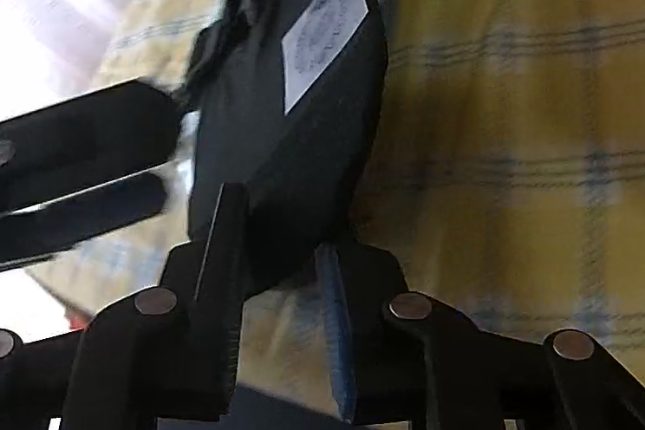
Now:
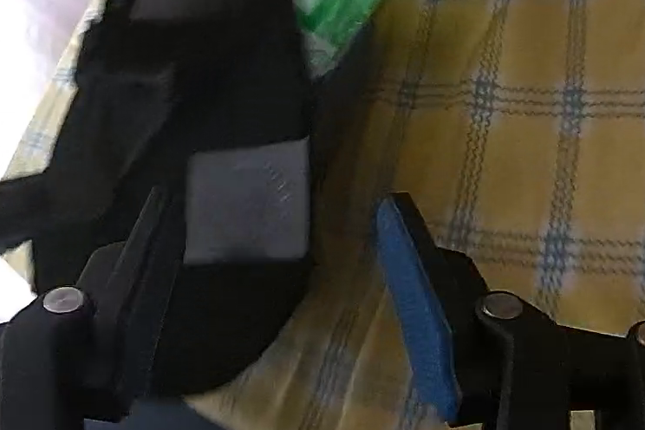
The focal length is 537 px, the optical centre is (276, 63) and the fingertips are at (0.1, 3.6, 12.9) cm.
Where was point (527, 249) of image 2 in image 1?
[568, 170]
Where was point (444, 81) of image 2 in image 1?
[467, 39]
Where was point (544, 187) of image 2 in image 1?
[574, 115]
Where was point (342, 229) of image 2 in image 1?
[388, 186]
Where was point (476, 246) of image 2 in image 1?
[520, 176]
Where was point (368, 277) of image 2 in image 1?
[416, 224]
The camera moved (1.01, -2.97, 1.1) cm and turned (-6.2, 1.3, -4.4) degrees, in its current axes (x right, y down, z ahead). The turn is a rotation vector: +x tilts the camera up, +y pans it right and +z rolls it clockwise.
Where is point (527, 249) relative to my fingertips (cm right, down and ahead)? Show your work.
In image 1: (568, 170)
Lens distortion: noticeable, but triangulation still works here
Corrected for the turn = (568, 170) rotated by (6.2, -1.3, 4.4) degrees = (541, 131)
Parallax in y = 131 - 249 = -118 px
Pixels from centre = 131 - 63 = 68 px
Depth = (focal length * move down - pixels from centre * move ahead) / parallax = (537 * (-2.97) - 68 * 1.1) / (-118) = (-1594.89 - 74.8) / (-118) = -1669.69 / (-118) = 14.1 cm
Right of the camera ≈ 7.5 cm
Down from the camera ≈ 5.5 cm
From the fingertips = (right, down, depth) - fingertips = (7.5, 5.5, 14.1) - (0.1, 3.6, 12.9) = (7.4, 1.9, 1.2) cm
Between the fingers? no
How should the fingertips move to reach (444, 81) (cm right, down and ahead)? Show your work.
In image 1: (467, 39)
Lens distortion: small
Corrected for the turn = (467, 39) rotated by (6.2, -1.3, 4.4) degrees = (459, -5)
Parallax in y = -5 - 81 = -86 px
Pixels from centre = -5 - 63 = -68 px
Depth = (focal length * move down - pixels from centre * move ahead) / parallax = (537 * (-2.97) - (-68) * 1.1) / (-86) = (-1594.89 - (-74.8)) / (-86) = -1520.09 / (-86) = 17.7 cm
Right of the camera ≈ 5.7 cm
Down from the camera ≈ 0.6 cm
From the fingertips = (right, down, depth) - fingertips = (5.7, 0.6, 17.7) - (0.1, 3.6, 12.9) = (5.6, -3.0, 4.8) cm
Between the fingers? no
